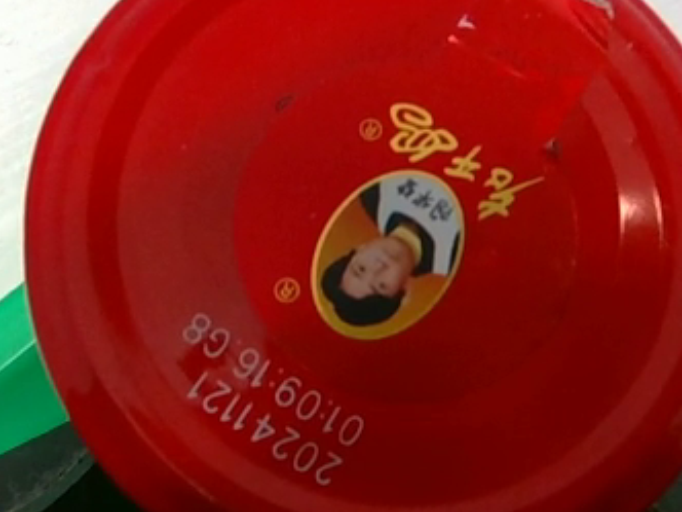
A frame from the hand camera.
true distance the red cap at (389, 243) to pixel (576, 434): 2 cm
true distance pixel (206, 498) to pixel (253, 33): 4 cm
true distance pixel (397, 350) to pixel (370, 87): 2 cm
